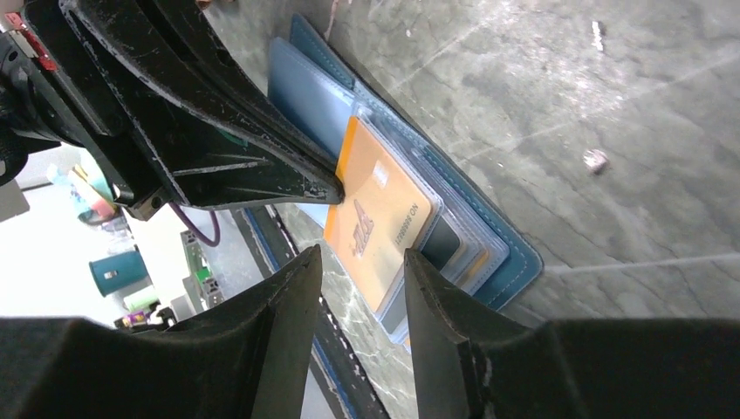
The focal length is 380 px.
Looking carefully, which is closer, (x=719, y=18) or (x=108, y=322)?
(x=719, y=18)

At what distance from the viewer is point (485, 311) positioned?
0.273 ft

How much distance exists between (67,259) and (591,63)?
321.6cm

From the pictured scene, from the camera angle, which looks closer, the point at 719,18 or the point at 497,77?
the point at 719,18

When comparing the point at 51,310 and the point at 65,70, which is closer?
the point at 65,70

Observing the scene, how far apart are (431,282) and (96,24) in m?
0.146

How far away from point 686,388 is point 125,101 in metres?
0.187

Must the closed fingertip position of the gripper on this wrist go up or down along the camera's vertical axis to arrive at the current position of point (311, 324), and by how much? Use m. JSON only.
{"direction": "down", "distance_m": 0.021}

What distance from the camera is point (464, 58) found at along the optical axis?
116 mm

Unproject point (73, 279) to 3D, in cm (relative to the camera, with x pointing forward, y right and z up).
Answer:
(243.5, -197.2, -46.8)

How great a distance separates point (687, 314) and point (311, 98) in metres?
0.161

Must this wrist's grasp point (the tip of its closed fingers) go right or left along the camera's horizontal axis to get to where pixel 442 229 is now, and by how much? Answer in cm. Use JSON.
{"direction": "right", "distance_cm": 3.0}

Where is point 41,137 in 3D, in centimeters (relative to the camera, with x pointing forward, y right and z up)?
(20.1, -18.0, 3.8)

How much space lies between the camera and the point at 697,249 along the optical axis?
0.273ft

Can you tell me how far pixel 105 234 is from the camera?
263.8cm

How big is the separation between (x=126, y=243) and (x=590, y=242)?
10.242 ft

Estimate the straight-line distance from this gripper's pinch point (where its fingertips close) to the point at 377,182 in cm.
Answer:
3.1

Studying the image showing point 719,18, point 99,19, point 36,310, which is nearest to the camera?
point 719,18

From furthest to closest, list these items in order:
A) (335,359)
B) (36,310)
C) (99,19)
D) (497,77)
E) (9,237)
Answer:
1. (9,237)
2. (36,310)
3. (335,359)
4. (99,19)
5. (497,77)

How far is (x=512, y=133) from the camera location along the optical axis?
11.1cm

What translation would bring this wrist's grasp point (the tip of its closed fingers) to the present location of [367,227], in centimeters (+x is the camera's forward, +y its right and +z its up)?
(2.3, 0.2, 1.0)

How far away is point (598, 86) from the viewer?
8.9 cm

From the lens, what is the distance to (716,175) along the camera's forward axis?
3.01 inches

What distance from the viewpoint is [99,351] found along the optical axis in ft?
0.118

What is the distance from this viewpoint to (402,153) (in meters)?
0.145

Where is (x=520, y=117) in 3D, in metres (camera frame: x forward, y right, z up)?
(0.107, 0.041, 0.026)

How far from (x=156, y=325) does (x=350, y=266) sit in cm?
96.9
